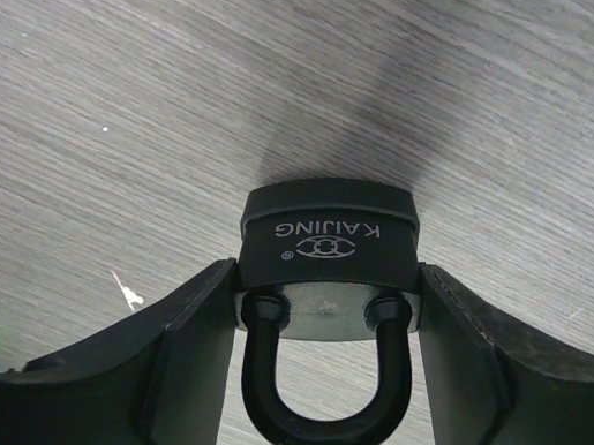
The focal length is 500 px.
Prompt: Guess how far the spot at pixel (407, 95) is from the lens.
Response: Around 14.9 cm.

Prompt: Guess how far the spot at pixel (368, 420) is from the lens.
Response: Around 11.1 cm.

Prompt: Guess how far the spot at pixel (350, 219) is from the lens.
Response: Around 14.4 cm.

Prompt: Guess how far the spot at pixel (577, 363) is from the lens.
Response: Around 7.1 cm.

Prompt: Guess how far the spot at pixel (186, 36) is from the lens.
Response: Around 15.3 cm.

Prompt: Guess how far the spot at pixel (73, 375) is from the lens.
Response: Around 6.9 cm.

